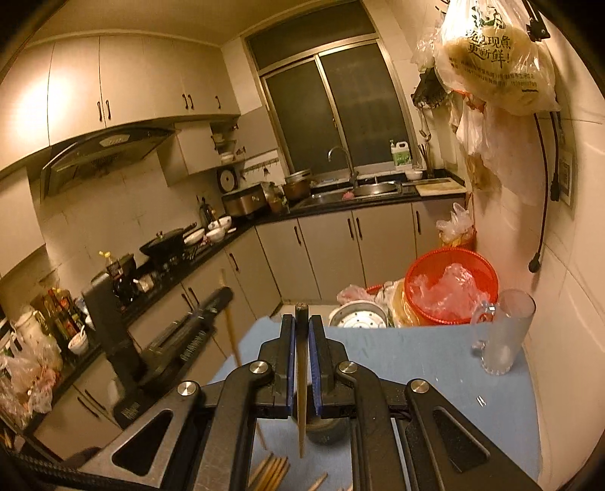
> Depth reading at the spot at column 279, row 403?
Roughly 0.07 meters.
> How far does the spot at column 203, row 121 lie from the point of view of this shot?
I'd say 1.48 meters.
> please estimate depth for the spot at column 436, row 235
Estimated at 1.19 meters.
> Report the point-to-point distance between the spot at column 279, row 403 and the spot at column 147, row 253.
Roughly 1.49 meters.
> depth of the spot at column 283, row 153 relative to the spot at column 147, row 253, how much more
Depth difference is 0.66 meters.
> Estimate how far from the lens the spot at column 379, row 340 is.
Close to 0.48 meters.
